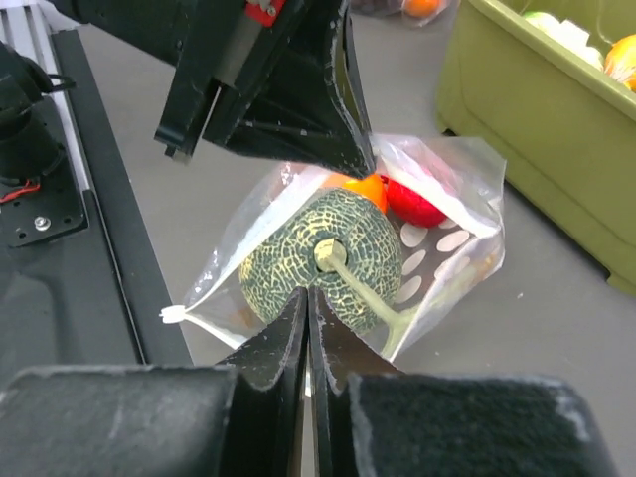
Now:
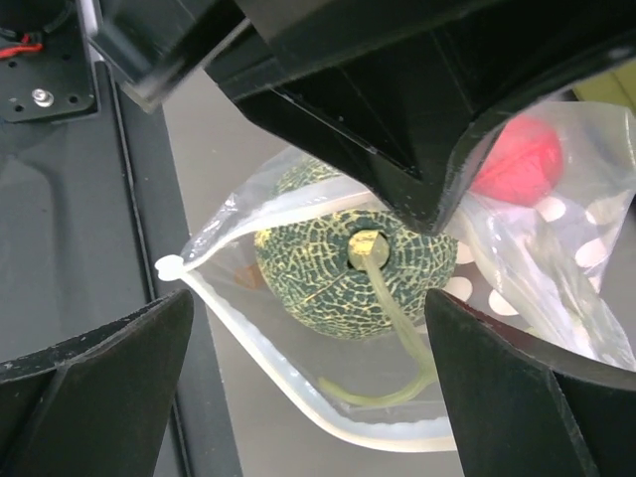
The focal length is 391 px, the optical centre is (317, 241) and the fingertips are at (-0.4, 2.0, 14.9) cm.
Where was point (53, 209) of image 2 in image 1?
[53, 309]
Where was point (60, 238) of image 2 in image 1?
[60, 333]
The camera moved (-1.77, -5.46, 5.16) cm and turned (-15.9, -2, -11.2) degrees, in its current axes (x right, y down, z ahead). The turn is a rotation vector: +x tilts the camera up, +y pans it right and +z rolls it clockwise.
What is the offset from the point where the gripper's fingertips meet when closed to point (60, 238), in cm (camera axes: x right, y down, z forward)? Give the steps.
Same point in image 1: (60, 333)
Lens distortion: small
Without the rotation = (60, 333) rotated by (15.9, 2, 11.2) degrees = (79, 174)
Disparity in y = 174 - 238 = -64 px
Pixels from centre = 174 - 241 = -67 px
Depth = (focal length · move down - pixels from centre · move ahead) / disparity = (391 · (-5.46) - (-67) · 5.16) / (-64) = (-2134.86 - (-345.72)) / (-64) = -1789.14 / (-64) = 28.0 cm
Right of the camera ≈ -18.7 cm
Down from the camera ≈ -0.2 cm
Offset = (right, down, depth) - fingertips = (-18.7, -0.2, 28.0) - (-0.4, 2.0, 14.9) = (-18.3, -2.2, 13.1) cm
If I closed now, would that point be between the fingertips? no
